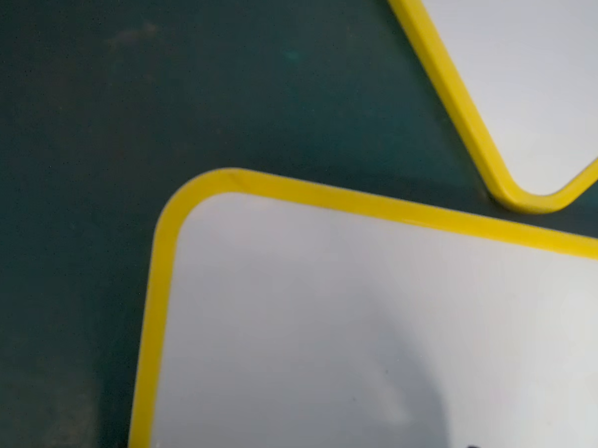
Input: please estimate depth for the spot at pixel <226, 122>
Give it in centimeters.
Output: Approx. 9.3cm
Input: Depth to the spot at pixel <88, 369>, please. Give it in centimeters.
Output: Approx. 8.5cm
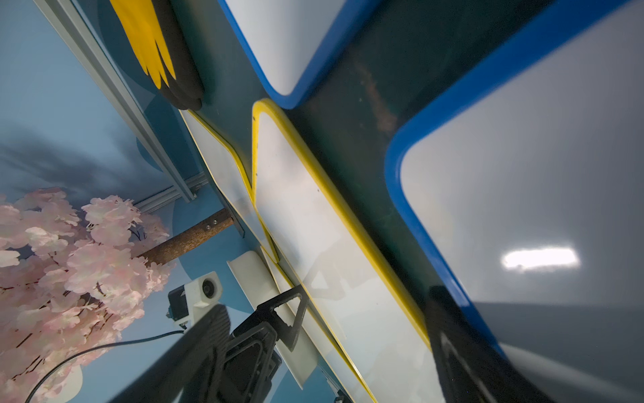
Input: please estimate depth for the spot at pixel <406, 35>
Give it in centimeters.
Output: Approx. 5.6cm
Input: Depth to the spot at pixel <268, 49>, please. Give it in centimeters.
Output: Approx. 9.9cm
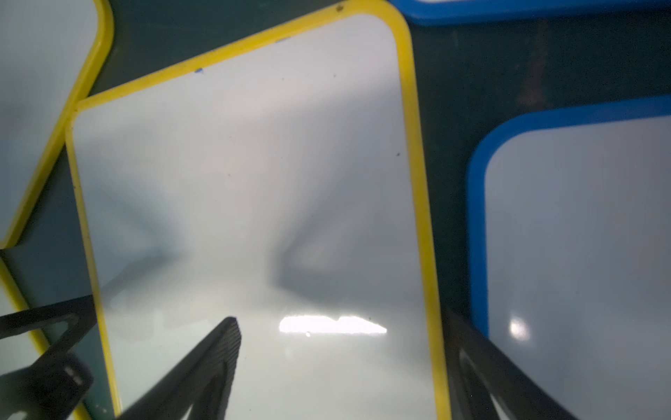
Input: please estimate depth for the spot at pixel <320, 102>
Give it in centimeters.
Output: Approx. 10.4cm
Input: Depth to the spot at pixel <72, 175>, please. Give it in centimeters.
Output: Approx. 15.8cm
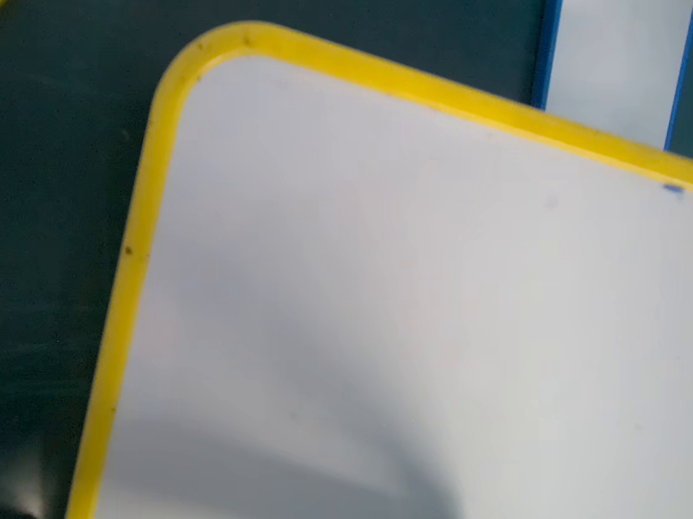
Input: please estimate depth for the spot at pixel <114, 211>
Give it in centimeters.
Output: Approx. 8.3cm
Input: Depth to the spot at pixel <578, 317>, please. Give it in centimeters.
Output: Approx. 10.5cm
